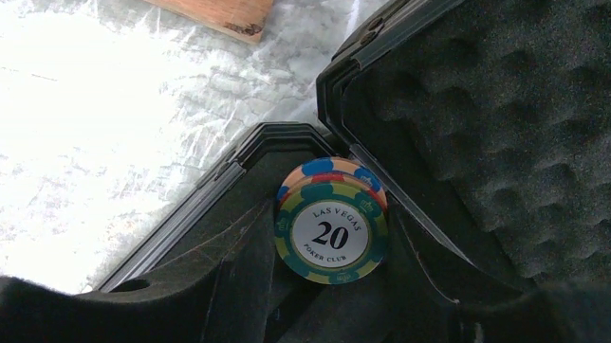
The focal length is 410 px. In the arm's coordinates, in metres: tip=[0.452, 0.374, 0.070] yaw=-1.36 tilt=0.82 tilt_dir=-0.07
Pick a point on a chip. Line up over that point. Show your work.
Chip: at (329, 220)
Spot straight below the gripper: (331, 210)
Error right in the image ≈ -0.004 m
Error up in the image ≈ 0.000 m
Image right, in the arm's axes = (cos(yaw), sin(yaw)) = (cos(-1.36), sin(-1.36)) = (0.209, -0.978)
Image up, in the arm's axes = (-sin(yaw), cos(yaw)) = (0.978, 0.209)
Move = error right × image right + error up × image up = -0.004 × (0.209, -0.978) + 0.000 × (0.978, 0.209) = (-0.001, 0.004) m
Target = tip + move = (0.452, 0.374) + (-0.001, 0.004) = (0.451, 0.378) m
Distance to move = √((-0.001)² + 0.004²) = 0.004 m
Lined up before the move (within 0.02 m)? 0.004 < 0.02, so yes
